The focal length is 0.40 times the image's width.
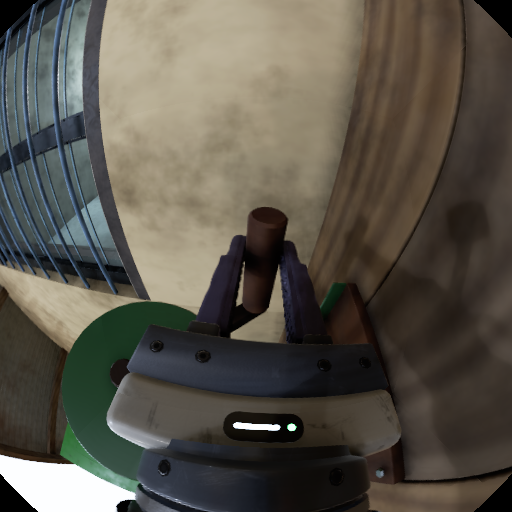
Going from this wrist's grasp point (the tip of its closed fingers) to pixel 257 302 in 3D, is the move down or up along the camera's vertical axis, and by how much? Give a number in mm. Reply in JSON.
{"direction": "down", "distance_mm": 48}

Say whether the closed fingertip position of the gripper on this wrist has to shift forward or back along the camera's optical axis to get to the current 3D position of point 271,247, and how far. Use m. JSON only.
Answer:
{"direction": "back", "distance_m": 0.036}

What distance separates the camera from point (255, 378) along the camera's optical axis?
1.93 inches

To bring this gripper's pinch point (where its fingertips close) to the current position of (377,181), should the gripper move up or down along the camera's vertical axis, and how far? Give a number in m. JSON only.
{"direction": "up", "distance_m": 0.078}

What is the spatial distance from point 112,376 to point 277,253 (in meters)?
0.167

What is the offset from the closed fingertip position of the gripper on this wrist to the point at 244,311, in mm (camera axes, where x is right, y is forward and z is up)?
(-17, 17, -60)

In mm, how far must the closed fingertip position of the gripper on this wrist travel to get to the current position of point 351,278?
154

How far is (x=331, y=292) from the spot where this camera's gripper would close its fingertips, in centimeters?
13.1

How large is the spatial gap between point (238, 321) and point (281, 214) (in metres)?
0.103

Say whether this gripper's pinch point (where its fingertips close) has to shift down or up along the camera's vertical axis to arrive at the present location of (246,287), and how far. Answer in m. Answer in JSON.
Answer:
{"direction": "down", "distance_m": 0.034}

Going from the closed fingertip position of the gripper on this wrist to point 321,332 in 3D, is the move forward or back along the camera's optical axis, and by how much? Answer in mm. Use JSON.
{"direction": "back", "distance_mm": 89}

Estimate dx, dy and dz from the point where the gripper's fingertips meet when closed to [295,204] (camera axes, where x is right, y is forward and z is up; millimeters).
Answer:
(72, 218, 94)

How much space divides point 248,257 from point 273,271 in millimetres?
22

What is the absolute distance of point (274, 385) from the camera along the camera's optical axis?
0.155ft

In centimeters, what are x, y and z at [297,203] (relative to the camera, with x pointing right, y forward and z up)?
(8.2, 38.4, 10.3)

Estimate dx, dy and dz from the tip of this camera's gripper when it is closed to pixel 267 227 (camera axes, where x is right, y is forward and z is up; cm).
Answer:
(0.1, -4.6, 1.0)

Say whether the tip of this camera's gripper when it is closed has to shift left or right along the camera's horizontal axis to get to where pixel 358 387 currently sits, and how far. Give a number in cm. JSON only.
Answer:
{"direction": "right", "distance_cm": 2.4}

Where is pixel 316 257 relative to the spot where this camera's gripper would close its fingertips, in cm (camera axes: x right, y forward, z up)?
(11.7, 23.1, -1.1)

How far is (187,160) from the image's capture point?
1.065ft

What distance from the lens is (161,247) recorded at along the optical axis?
45.7 centimetres
